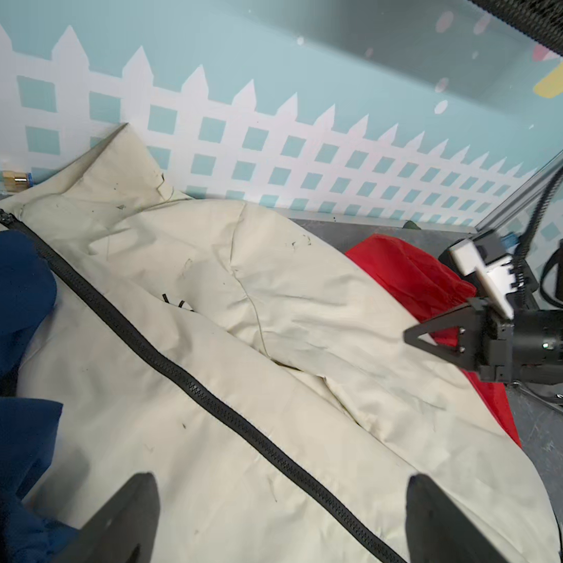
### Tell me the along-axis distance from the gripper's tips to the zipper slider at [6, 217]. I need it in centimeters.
About 27.6 centimeters

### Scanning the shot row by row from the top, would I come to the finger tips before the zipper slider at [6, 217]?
No

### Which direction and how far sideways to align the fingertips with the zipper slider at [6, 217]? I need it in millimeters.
269 millimeters to the left

